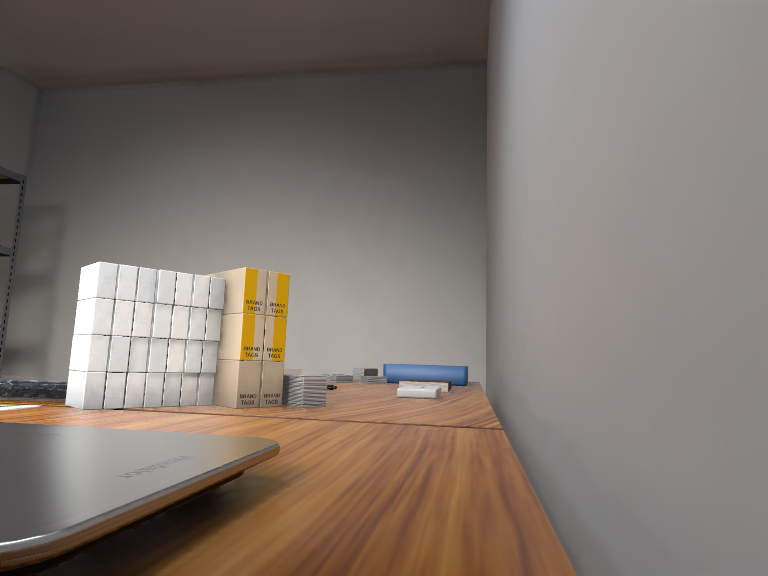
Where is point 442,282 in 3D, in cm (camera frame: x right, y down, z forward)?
(33.3, -3.1, 298.1)

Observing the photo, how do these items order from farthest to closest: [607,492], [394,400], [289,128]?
1. [289,128]
2. [394,400]
3. [607,492]

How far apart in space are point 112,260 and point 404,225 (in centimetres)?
188.3

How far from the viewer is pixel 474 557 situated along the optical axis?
15.9 cm

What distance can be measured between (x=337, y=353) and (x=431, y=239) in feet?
2.796

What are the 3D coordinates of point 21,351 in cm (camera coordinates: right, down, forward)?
(-232.2, 40.7, 335.7)

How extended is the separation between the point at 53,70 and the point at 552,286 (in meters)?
3.914

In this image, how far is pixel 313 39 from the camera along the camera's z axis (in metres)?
2.958

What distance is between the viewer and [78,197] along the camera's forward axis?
11.333 feet

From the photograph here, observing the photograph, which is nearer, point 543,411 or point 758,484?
point 758,484

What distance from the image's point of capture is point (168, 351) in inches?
23.55

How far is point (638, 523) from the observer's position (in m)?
0.253

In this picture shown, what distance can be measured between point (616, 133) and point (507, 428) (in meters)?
0.956

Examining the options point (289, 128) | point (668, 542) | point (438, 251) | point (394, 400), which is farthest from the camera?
point (289, 128)

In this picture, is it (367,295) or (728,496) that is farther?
(367,295)

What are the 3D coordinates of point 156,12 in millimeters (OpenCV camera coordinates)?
(-1202, -1456, 2769)

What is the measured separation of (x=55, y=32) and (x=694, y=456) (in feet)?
12.236

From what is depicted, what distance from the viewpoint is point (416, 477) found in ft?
0.881

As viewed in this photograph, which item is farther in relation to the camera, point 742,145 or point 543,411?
point 543,411

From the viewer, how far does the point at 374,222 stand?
309.8cm

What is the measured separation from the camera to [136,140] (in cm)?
344.5

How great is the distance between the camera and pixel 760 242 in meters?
0.148

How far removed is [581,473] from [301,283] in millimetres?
2811
